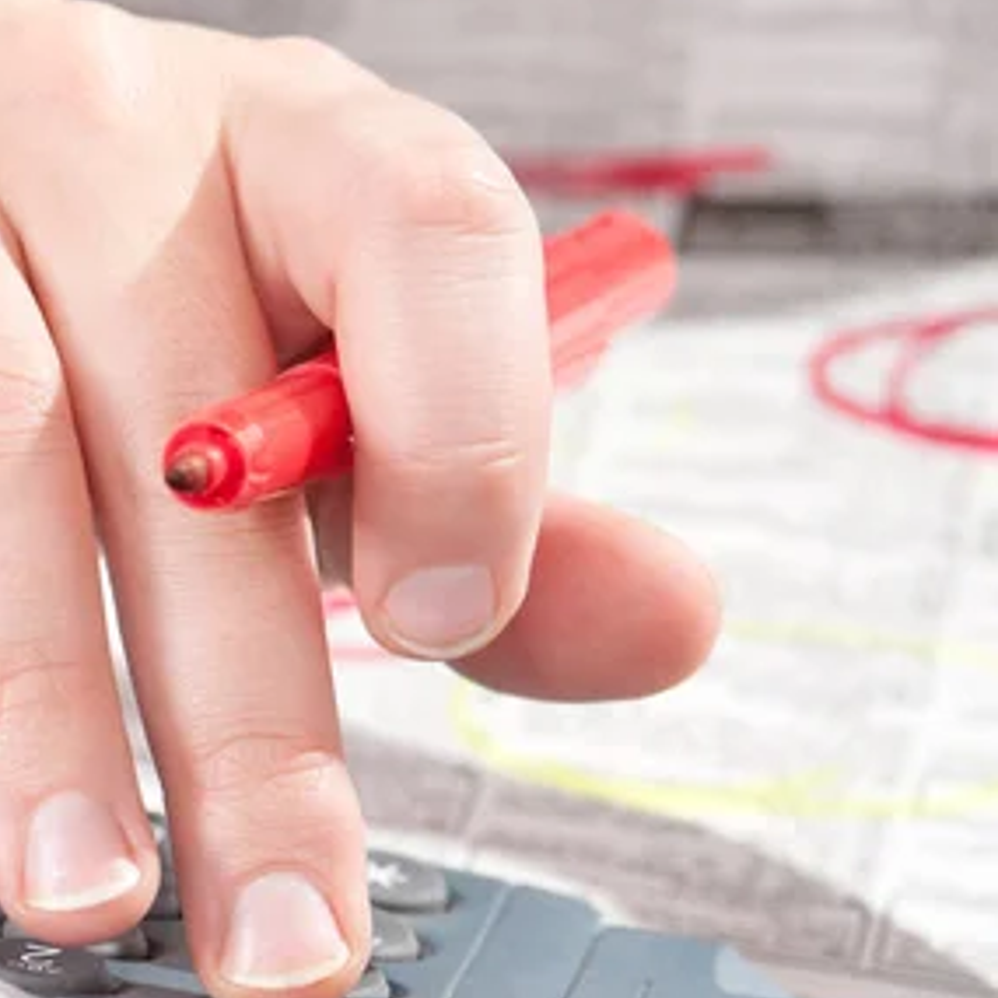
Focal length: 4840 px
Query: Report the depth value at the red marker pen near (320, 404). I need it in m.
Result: approximately 0.452 m
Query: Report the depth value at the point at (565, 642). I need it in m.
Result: approximately 0.510 m
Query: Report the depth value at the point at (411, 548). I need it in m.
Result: approximately 0.453 m
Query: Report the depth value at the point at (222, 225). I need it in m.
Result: approximately 0.475 m
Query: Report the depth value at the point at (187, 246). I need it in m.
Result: approximately 0.471 m
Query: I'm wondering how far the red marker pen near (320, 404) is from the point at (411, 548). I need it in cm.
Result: approximately 1.6 cm
